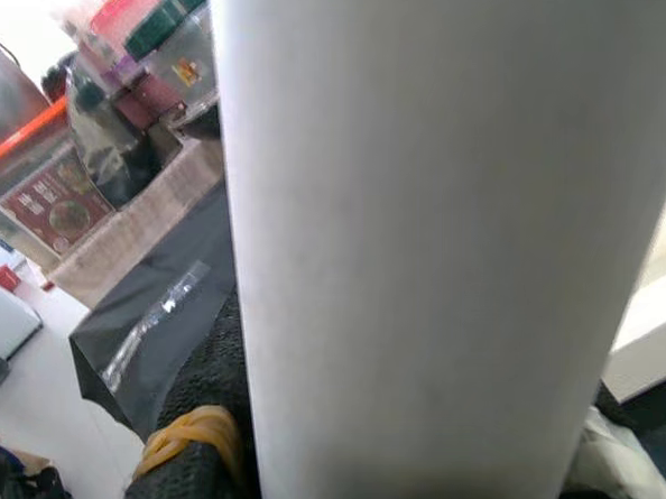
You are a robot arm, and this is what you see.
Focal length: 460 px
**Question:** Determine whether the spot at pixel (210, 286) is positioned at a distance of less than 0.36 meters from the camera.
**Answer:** no

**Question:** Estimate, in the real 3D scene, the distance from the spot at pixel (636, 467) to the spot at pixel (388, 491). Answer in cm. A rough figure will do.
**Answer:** The Euclidean distance from the spot at pixel (636, 467) to the spot at pixel (388, 491) measures 4 centimeters.

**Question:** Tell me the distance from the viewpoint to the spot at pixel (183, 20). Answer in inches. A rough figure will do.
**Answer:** The spot at pixel (183, 20) appears at a camera distance of 34 inches.

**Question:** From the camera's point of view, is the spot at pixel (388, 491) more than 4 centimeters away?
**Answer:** yes

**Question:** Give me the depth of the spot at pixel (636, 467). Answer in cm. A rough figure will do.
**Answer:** The spot at pixel (636, 467) appears at a camera distance of 7 centimeters.

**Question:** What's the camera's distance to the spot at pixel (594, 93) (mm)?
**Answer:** In this image, the depth of the spot at pixel (594, 93) is roughly 43 millimeters.

